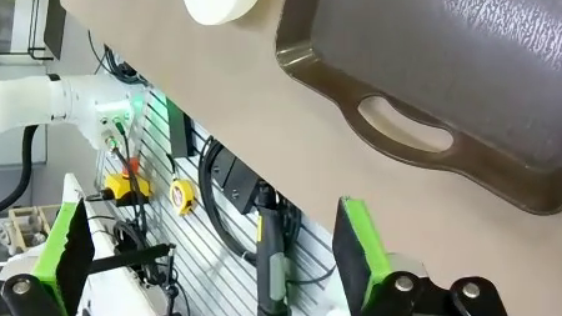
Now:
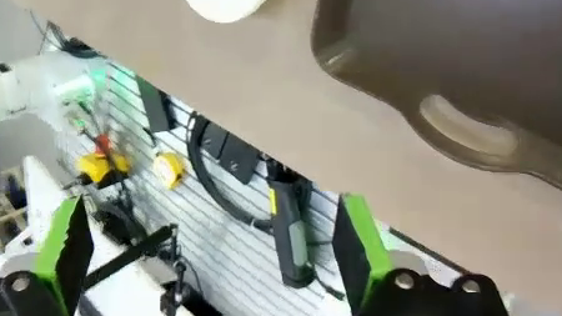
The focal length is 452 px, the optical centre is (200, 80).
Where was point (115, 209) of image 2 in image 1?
[130, 229]
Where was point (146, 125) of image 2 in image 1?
[169, 151]
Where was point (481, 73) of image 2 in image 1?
[420, 74]
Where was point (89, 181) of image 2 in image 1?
[110, 197]
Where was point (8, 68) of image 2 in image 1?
[58, 78]
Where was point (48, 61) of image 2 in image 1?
[96, 81]
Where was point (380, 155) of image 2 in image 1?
[330, 161]
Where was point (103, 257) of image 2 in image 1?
[110, 277]
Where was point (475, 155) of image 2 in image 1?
[402, 151]
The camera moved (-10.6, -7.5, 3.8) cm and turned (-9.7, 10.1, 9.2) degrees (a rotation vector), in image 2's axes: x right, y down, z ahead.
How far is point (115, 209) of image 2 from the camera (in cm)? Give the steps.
Match in image 1: (130, 229)
Lens distortion: too large to triangulate
Depth ≈ 96.4 cm
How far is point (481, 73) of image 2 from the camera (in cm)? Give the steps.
Match in image 1: (420, 74)
Lens distortion: too large to triangulate
Depth ≈ 29.1 cm
